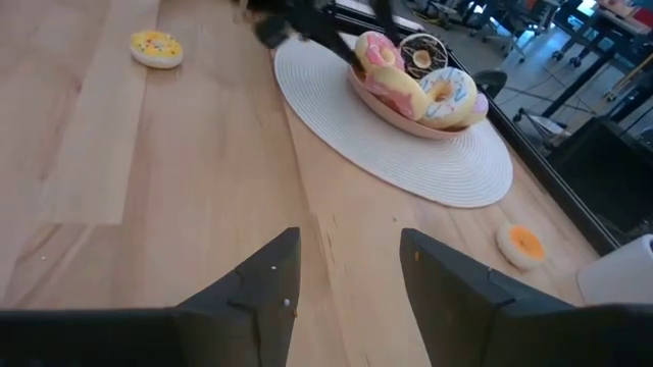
To decrease the distance from the pink donut at x=378, y=52, which vertical direction in the image should the gripper take? -> up
To reach the yellow donut at x=155, y=47, which way would the pink donut at x=378, y=52 need to slide across the image, right or left? -> left
If a person nudged the blue-frosted white donut at x=447, y=86 into line with the gripper, toward which side of the image would they nudge it? -> left
